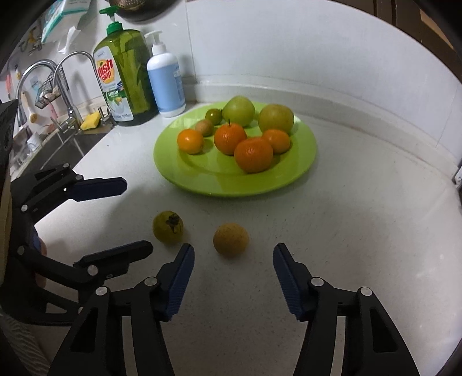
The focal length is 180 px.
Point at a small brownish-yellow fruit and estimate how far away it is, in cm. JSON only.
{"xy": [231, 239], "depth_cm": 13.5}
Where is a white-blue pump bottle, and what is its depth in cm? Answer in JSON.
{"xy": [166, 78], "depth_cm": 25.1}
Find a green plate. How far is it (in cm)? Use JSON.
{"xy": [219, 181], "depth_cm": 18.4}
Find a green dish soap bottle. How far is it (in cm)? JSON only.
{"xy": [121, 75], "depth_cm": 22.2}
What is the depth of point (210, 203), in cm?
18.4
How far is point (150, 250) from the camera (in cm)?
11.3
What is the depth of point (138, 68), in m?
0.24
